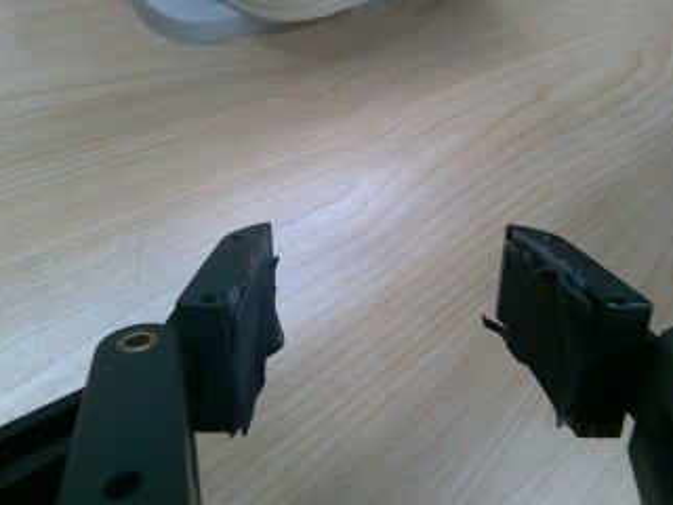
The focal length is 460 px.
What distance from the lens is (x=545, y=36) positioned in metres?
0.31

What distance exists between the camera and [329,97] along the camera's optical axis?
0.22m

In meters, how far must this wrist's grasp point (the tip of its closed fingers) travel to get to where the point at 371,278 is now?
0.07

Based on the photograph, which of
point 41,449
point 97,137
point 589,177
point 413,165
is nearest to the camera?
point 41,449

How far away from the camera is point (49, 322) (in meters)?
0.14

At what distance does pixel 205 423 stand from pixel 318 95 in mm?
175

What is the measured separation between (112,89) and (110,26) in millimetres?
34

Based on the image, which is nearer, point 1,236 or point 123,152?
point 1,236

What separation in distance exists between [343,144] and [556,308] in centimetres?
14.8

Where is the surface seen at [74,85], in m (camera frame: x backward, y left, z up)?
(-0.178, 0.102, 0.065)

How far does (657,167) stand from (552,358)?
27.4 centimetres

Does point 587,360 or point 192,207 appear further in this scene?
point 192,207

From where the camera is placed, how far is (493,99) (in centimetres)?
26.0

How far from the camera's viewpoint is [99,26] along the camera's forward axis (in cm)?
19.3

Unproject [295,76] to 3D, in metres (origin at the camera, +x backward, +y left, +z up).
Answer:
(-0.218, 0.020, 0.084)

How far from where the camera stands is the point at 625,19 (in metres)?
0.36

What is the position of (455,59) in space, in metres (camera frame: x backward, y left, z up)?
(-0.263, -0.069, 0.112)

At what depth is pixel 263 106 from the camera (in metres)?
0.20

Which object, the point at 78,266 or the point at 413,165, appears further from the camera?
the point at 413,165

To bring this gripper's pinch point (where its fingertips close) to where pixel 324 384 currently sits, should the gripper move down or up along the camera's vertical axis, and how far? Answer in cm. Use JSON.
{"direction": "down", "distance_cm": 4.5}

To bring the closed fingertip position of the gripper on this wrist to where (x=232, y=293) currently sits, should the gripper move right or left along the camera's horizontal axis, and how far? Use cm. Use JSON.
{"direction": "left", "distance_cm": 2.8}

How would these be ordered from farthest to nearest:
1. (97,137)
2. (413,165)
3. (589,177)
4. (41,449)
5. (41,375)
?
(589,177) > (413,165) > (97,137) > (41,375) > (41,449)

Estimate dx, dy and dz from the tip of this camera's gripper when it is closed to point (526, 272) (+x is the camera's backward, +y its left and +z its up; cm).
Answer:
(2.2, -2.6, -0.2)

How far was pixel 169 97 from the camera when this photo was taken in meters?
0.19

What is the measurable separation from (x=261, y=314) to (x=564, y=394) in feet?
0.19

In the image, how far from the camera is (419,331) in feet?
0.60

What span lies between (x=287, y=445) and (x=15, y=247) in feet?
0.36
